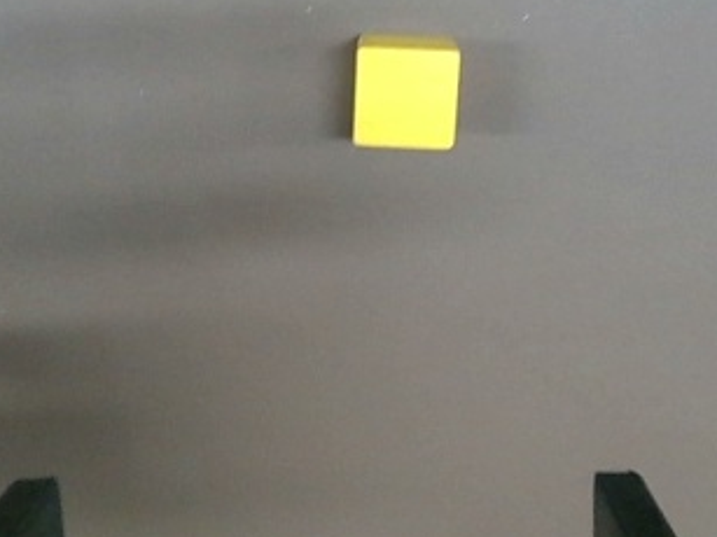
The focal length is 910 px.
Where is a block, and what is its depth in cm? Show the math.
Location: (405, 92)
Endpoints: (404, 148), (409, 38)
Apparent size = √((409 - 404)² + (148 - 38)²) = 110 px
True size ≈ 5.5 cm
Distance = focal length · true size / apparent size = 910 · 5.5 / 110 = 45.5 cm
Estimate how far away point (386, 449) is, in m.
0.55
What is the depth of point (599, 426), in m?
0.55
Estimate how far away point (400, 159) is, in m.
0.50
